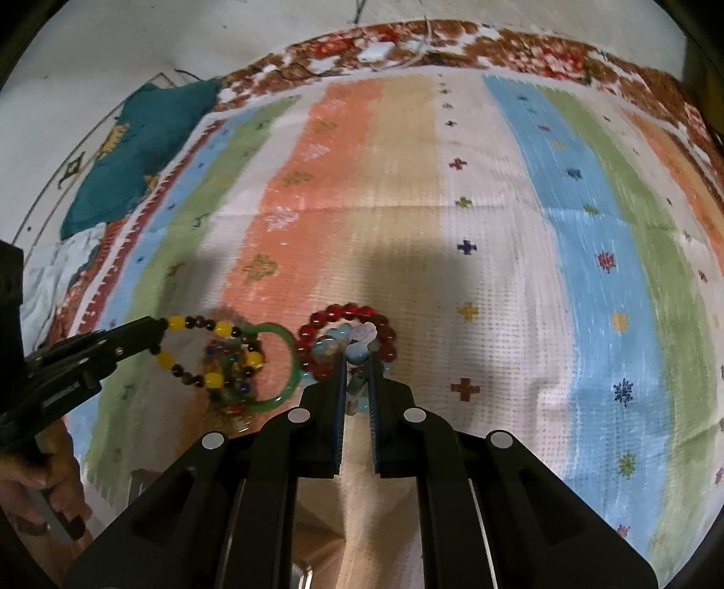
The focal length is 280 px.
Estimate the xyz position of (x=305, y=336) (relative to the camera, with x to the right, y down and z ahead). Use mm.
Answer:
(-43, 31, 215)

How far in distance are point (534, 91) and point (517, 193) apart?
0.352 metres

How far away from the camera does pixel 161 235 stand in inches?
13.94

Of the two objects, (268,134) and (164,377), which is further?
(268,134)

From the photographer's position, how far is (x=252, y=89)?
1.966 ft

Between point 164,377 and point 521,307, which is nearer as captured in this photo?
point 521,307

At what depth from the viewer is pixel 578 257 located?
0.614 ft

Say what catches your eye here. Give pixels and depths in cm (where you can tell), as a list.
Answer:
- pale white-blue bead bracelet (357, 346)
- multicoloured bead bracelet (231, 367)
- striped mat (497, 204): 23.3 cm

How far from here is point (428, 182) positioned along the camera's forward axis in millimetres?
268

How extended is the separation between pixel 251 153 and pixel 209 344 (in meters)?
0.336

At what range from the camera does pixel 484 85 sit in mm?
367

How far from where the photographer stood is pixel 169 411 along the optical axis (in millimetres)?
205

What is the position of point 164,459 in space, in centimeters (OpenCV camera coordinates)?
(-18.7, 15.4, 18.0)

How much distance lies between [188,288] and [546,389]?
1.156 ft

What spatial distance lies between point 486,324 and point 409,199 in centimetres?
14.5

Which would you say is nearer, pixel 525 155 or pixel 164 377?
pixel 164 377

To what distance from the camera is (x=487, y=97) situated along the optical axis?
34.3cm

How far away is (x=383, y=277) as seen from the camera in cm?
22.6
